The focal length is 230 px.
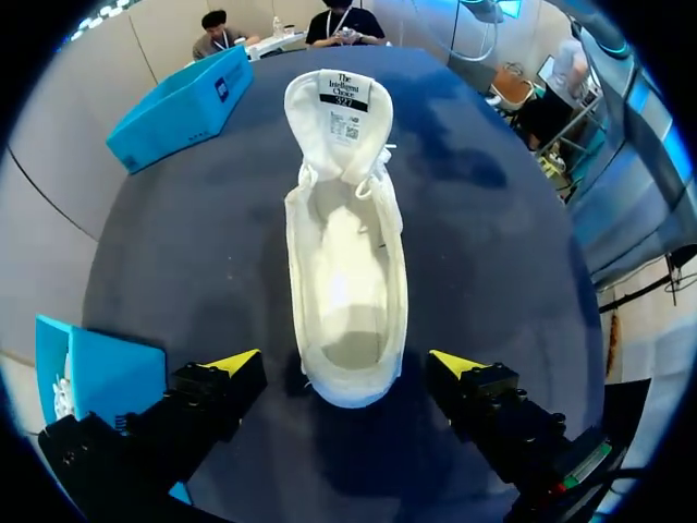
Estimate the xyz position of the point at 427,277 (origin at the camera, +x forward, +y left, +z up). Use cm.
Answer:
(23.2, -8.6, -1.1)

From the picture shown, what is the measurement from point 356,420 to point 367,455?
0.043m

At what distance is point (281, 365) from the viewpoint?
0.205 m

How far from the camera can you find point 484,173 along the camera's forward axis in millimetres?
290

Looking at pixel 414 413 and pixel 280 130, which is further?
pixel 280 130

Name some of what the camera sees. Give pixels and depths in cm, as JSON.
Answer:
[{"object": "white sneaker", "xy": [343, 274], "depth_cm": 22.2}]

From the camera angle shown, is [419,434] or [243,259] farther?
[243,259]

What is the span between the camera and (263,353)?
0.689ft

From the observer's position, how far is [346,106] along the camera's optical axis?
0.427ft

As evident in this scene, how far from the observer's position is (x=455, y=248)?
0.244m

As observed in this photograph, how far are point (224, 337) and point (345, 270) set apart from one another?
0.490 feet

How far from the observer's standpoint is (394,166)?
0.972ft

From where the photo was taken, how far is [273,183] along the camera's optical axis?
29.4cm

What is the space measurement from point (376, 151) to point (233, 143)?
0.343 m

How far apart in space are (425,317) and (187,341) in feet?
0.878

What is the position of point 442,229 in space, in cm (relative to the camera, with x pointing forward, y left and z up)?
(25.4, -11.5, 4.4)

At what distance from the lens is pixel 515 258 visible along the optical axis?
235mm

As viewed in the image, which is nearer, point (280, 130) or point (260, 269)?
point (260, 269)
